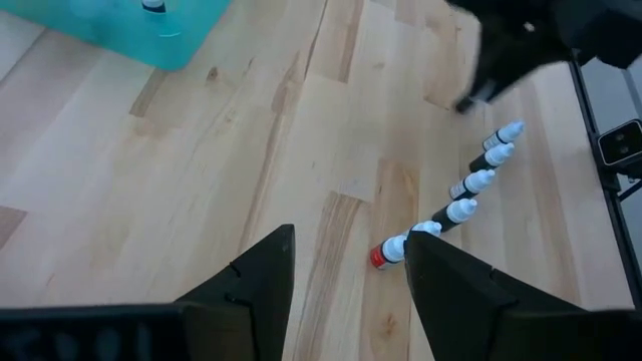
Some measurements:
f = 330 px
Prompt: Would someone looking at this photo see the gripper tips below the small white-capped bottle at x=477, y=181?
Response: yes

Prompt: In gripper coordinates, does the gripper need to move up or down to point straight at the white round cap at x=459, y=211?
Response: down

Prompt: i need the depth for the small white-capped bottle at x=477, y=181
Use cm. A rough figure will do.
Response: 28

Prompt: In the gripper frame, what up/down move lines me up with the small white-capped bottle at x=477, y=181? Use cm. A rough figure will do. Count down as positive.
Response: 4

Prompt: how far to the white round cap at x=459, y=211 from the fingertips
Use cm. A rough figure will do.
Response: 18

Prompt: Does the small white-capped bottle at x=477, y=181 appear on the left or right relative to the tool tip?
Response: right

